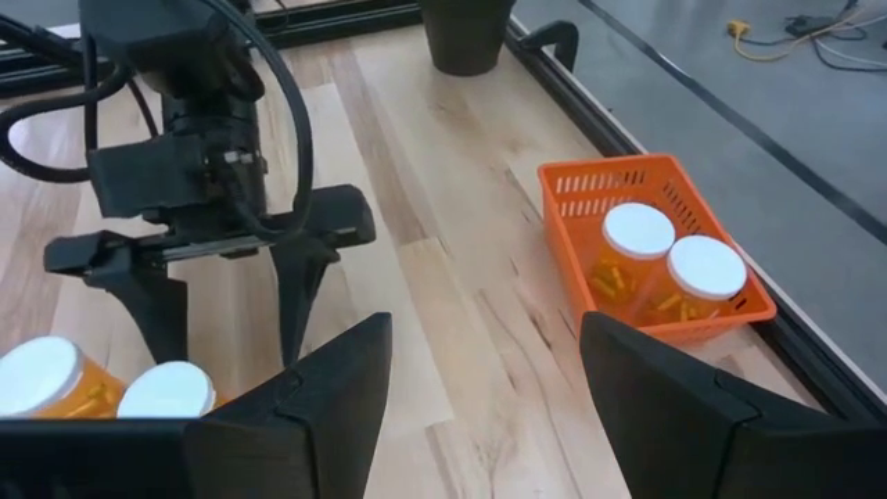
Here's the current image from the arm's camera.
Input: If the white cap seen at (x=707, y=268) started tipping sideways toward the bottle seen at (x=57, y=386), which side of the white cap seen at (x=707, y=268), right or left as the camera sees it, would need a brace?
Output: left
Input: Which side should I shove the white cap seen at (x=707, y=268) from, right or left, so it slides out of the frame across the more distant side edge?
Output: right
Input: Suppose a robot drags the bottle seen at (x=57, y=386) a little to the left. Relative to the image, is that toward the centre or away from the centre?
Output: away from the centre
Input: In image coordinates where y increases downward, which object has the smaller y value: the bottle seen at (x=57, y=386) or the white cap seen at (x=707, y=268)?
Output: the white cap
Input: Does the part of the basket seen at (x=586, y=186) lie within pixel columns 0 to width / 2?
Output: no
